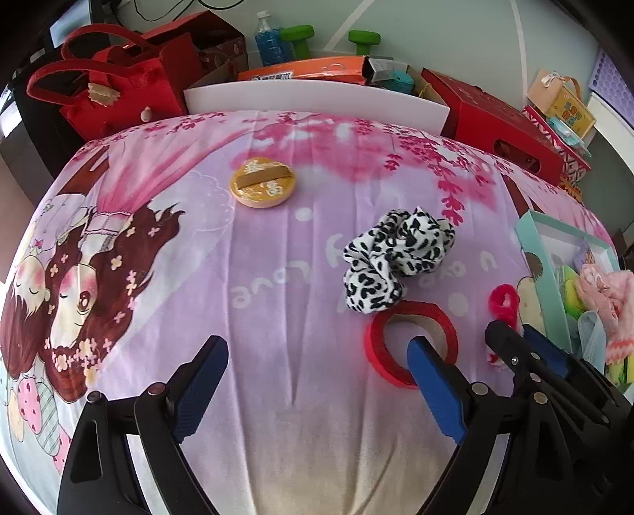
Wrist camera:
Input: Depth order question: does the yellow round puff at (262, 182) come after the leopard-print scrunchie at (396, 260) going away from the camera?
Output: yep
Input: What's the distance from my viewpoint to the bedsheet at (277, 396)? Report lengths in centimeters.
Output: 12.1 centimeters
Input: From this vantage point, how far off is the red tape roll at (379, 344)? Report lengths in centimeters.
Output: 12.5 centimeters
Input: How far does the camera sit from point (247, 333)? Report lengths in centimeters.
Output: 13.7 centimeters
